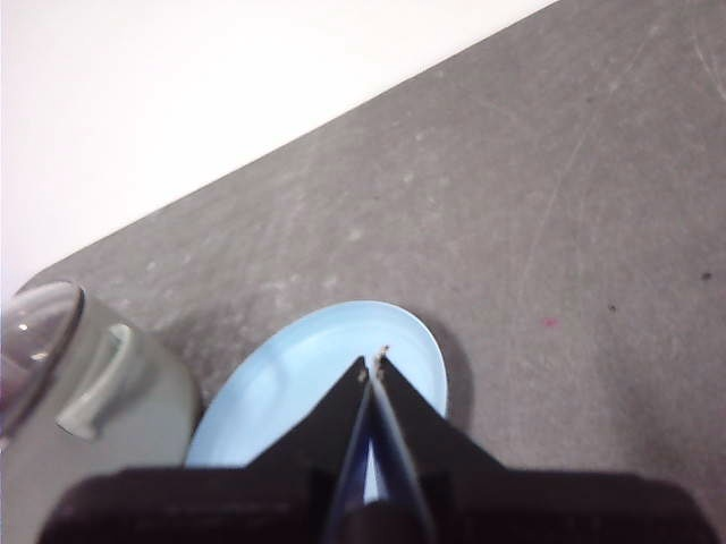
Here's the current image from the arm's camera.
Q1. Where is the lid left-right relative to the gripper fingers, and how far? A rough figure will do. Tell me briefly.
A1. Probably 279mm to the left.

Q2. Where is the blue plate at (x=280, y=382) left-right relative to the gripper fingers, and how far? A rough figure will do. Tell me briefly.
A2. Probably 72mm to the left.

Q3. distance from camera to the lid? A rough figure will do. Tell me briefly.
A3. 435mm from the camera.

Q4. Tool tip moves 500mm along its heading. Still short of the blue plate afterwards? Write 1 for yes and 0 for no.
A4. 0

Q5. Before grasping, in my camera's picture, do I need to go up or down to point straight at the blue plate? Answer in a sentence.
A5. Go down to aim at the blue plate.

